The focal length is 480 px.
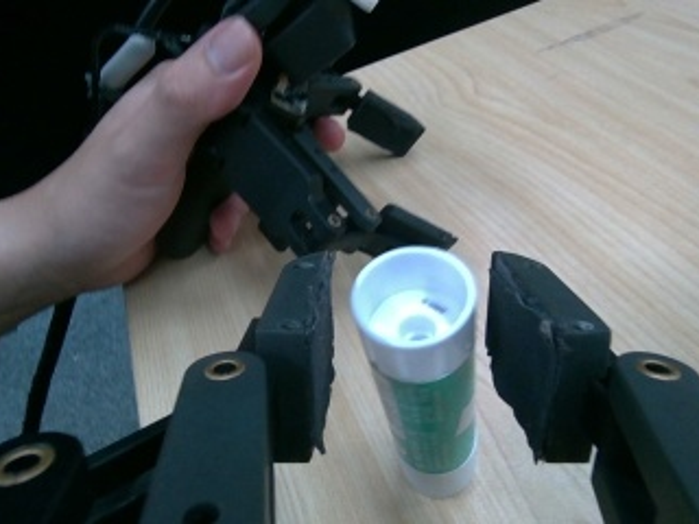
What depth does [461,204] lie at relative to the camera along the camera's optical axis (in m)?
0.246

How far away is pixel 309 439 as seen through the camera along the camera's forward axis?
0.077 meters

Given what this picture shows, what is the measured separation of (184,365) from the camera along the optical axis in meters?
0.214

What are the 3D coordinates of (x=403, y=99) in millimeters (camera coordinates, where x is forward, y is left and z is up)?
(326, -37, 112)

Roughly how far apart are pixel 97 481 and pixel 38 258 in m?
0.178

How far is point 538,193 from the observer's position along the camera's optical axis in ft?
0.787

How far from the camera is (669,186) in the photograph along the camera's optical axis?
225mm

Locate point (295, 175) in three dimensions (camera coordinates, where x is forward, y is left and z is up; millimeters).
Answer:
(172, 19, 31)

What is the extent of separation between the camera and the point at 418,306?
0.100 meters

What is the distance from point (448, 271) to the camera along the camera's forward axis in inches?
3.88

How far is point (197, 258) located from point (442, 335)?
0.198m

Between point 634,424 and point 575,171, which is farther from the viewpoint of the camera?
point 575,171

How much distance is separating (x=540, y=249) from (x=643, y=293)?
4.6 centimetres

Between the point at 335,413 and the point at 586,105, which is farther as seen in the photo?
the point at 586,105

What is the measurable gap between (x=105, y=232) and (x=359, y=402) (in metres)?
0.125

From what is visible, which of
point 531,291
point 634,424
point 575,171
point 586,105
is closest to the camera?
point 634,424

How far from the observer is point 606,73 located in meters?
0.301

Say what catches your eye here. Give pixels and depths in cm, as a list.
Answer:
- upright glue stick [418,365]: 9.2 cm
